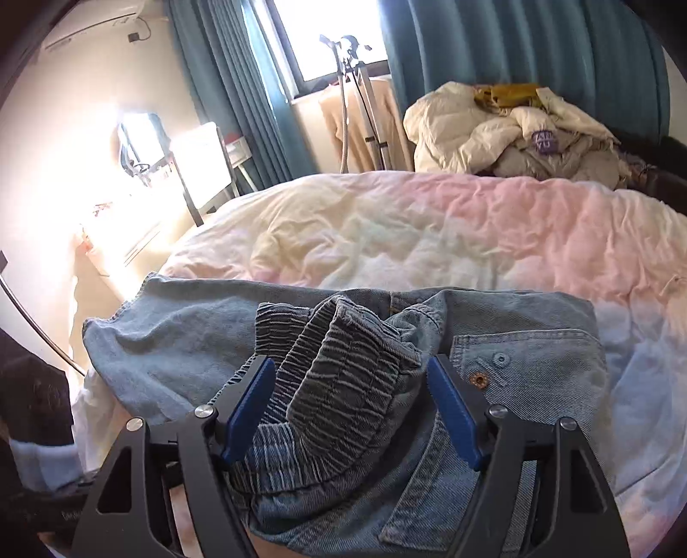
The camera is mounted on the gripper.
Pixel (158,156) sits 115.1 cm from the camera.
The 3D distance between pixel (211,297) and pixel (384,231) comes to 25.9 cm.
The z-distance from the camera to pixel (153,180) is 111.5 cm.
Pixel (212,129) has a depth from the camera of 95.4 cm.
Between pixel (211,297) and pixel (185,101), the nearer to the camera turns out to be pixel (211,297).
